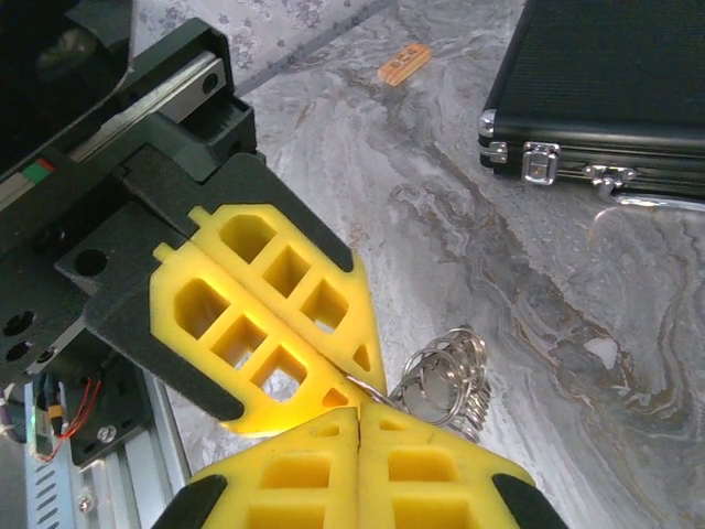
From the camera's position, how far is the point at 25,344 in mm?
103

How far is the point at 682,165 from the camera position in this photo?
0.969 ft

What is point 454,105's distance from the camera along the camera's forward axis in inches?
18.08

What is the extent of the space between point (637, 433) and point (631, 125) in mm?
204

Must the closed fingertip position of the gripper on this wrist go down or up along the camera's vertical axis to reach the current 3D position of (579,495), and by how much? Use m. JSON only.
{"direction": "down", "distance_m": 0.099}

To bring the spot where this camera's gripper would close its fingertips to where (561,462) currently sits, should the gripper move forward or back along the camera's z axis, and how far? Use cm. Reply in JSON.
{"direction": "forward", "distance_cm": 16.6}

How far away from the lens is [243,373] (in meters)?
0.092

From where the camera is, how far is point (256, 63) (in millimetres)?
619

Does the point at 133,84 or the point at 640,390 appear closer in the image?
the point at 133,84

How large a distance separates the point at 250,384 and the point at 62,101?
0.063 metres

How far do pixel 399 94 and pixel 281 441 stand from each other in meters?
0.483

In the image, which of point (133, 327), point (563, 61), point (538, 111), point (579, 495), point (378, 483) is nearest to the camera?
point (378, 483)

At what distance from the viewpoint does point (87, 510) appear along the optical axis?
0.325 meters

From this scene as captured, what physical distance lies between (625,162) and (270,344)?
1.046 feet

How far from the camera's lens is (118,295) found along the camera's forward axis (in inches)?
3.32

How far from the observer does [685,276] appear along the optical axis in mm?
298

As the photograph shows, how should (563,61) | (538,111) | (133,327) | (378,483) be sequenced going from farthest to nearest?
(563,61)
(538,111)
(133,327)
(378,483)

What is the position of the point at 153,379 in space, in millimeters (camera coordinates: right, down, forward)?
(-177, 101, 378)

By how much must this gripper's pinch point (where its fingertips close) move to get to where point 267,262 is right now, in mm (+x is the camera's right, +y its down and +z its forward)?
(-21, -36, 5)

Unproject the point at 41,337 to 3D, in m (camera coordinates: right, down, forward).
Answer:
(-0.078, 0.018, 0.106)

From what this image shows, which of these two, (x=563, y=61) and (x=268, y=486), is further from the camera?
(x=563, y=61)

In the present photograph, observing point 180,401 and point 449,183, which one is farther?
point 449,183

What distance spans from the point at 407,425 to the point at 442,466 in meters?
0.011

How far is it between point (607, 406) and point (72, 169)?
0.996ft

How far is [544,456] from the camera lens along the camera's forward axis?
10.39 inches

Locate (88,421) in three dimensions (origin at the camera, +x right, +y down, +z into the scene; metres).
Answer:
(-0.226, 0.133, 0.363)

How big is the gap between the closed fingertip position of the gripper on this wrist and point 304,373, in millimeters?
17
